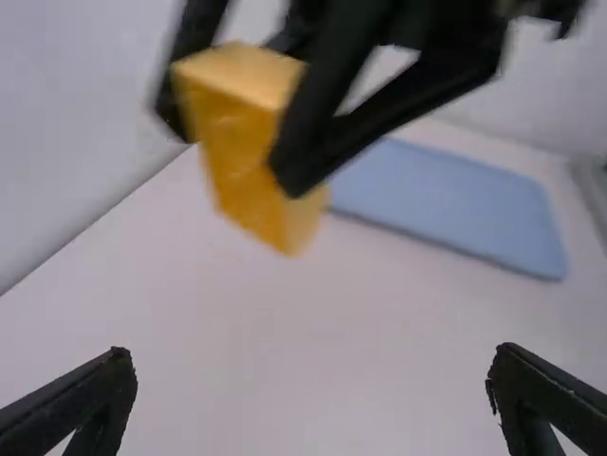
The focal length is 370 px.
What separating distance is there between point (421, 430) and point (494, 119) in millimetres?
723

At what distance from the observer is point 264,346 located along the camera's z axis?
1.171 feet

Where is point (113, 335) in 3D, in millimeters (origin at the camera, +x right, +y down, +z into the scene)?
(-184, 97, 341)

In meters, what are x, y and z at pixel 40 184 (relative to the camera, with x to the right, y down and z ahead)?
(-0.282, -0.049, 0.381)

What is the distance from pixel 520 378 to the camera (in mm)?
81

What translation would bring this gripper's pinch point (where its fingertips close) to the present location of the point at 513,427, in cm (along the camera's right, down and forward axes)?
(4.6, 1.1, -1.0)

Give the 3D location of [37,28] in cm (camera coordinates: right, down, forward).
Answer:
(-24.6, -18.2, 32.9)

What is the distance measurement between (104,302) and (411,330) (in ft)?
1.041

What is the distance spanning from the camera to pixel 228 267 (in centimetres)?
42.6

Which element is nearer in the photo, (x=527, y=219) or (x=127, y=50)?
(x=127, y=50)

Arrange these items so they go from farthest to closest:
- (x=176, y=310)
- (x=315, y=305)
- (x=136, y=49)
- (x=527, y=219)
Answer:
1. (x=527, y=219)
2. (x=136, y=49)
3. (x=315, y=305)
4. (x=176, y=310)

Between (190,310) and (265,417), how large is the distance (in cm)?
13.1

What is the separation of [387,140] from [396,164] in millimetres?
91

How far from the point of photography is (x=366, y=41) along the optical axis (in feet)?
0.226

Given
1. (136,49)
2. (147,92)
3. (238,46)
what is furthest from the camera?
(147,92)

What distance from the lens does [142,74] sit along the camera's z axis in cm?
47.1

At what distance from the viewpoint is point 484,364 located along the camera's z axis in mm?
381

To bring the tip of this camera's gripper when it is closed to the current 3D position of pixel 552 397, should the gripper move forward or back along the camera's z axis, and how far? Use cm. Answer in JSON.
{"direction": "back", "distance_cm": 2.4}

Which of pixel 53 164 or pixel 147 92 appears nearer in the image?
pixel 53 164

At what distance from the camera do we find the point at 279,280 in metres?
0.423

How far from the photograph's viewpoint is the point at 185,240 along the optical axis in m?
0.447

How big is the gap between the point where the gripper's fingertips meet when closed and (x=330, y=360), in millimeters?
278

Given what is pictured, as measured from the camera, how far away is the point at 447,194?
0.612m

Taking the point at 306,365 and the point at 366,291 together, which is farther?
the point at 366,291

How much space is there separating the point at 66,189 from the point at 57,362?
0.197 metres

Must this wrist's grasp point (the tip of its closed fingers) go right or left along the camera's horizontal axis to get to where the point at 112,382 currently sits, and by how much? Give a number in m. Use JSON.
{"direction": "left", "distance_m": 0.046}

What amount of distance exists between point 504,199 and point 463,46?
1.983 ft
